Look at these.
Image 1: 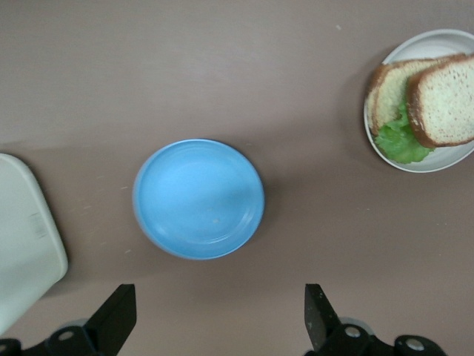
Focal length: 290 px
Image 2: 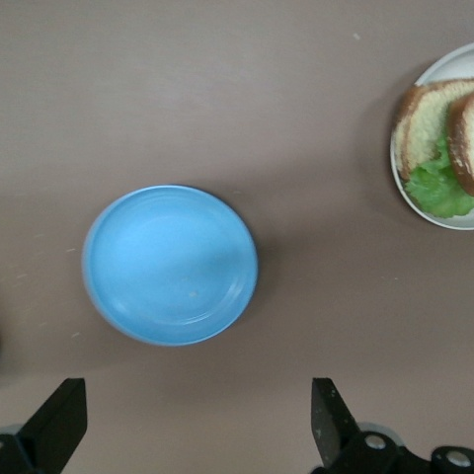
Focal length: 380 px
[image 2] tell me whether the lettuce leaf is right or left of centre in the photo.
Right
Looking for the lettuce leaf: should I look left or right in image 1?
Right
